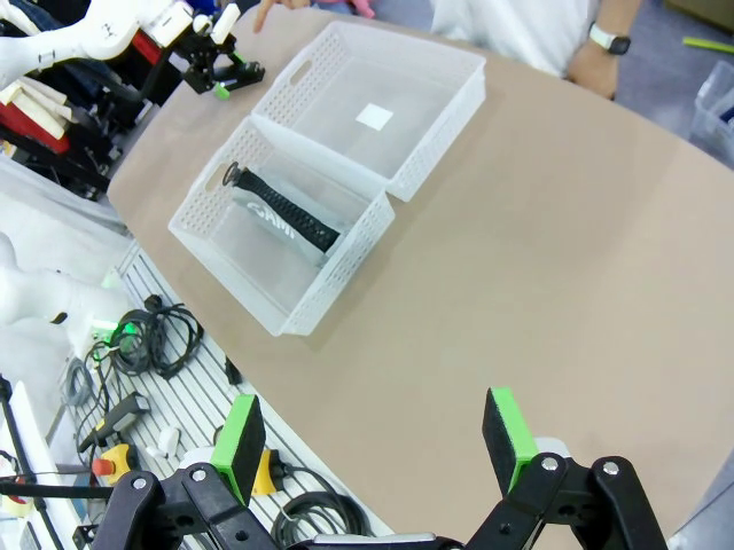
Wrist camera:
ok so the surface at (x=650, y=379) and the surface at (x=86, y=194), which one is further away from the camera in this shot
The surface at (x=86, y=194) sits farther back.

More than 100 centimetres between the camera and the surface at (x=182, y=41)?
no

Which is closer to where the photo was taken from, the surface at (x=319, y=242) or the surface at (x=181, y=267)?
The surface at (x=319, y=242), it seems.

